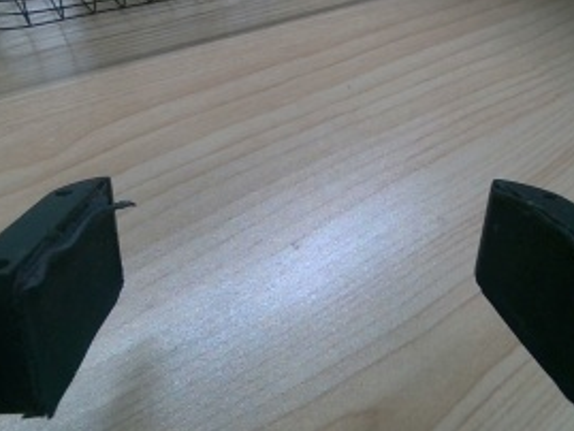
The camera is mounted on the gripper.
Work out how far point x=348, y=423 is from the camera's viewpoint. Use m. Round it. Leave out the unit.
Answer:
0.13
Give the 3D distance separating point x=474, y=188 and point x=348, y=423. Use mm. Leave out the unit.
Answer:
104
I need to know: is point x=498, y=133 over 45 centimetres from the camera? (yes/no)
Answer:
No.
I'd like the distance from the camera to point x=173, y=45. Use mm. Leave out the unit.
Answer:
199
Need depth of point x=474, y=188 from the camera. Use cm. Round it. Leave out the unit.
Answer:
18
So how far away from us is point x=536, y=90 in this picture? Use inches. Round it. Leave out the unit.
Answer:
9
